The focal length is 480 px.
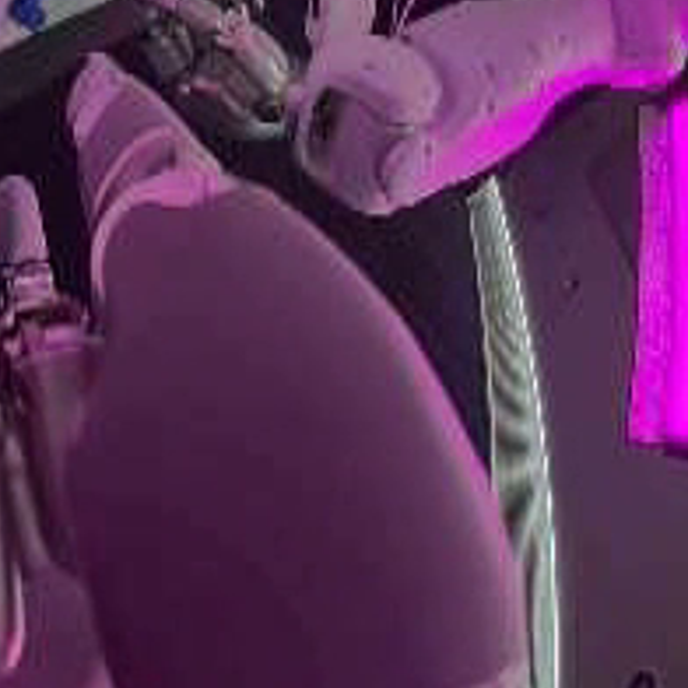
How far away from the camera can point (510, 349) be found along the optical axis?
2383 millimetres

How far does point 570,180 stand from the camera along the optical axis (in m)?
2.695

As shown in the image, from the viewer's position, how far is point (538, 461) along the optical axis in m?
1.957

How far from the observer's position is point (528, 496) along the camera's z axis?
74.77 inches
